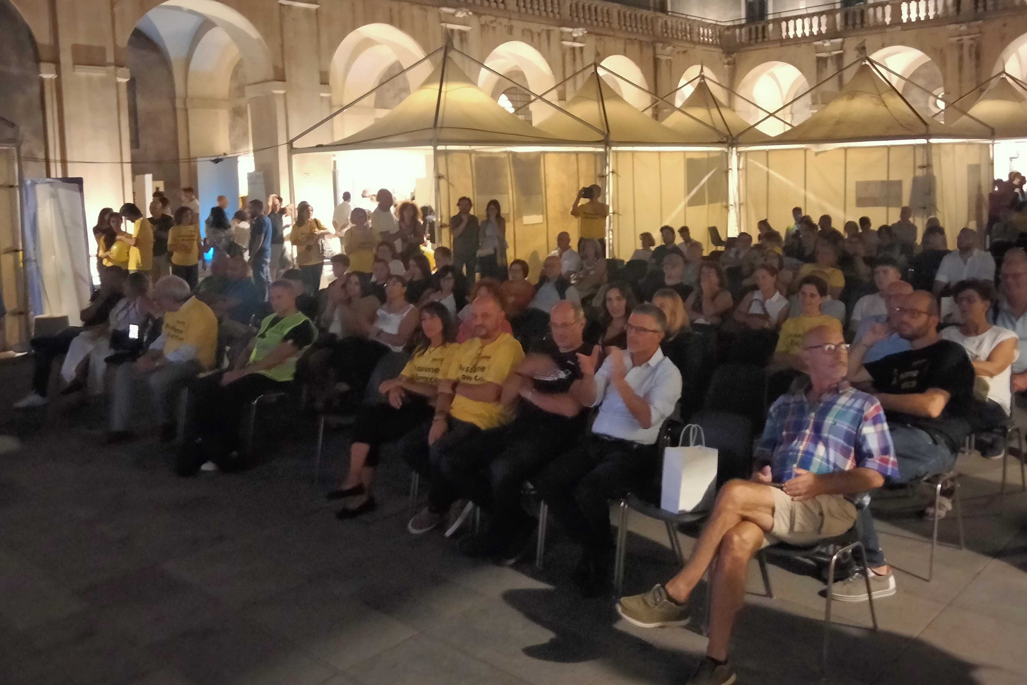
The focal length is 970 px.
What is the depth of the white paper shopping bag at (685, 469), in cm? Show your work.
Edges: (693, 424), (686, 512)
Physical size ≈ 32.6 cm
Apparent size = sqrt((693 - 686)^2 + (512 - 424)^2) = 88 px
Distance = focal length * physical size / apparent size = 970 * 32.6 / 88 = 359.3 cm
